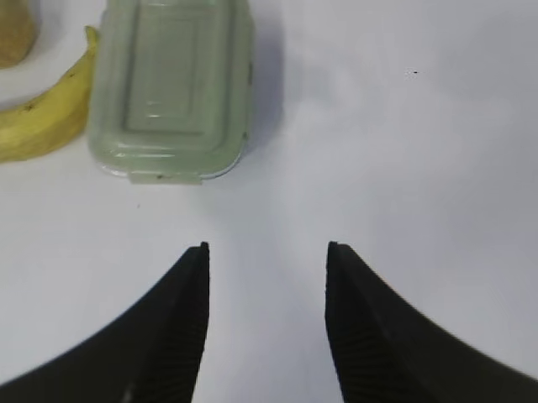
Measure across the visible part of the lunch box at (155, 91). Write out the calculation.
Real size: about 10.1 cm
Edges: (92, 91), (250, 91)
Apparent size = 250 - 92 = 158 px
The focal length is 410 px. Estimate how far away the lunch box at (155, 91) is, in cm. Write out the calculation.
Depth = focal length * real size / apparent size = 410 * 10.1 / 158 = 26.2 cm
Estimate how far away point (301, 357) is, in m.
0.301
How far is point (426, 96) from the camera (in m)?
0.346
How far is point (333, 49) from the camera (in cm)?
35.3
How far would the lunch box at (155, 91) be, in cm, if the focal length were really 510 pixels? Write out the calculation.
Depth = focal length * real size / apparent size = 510 * 10.1 / 158 = 32.6 cm
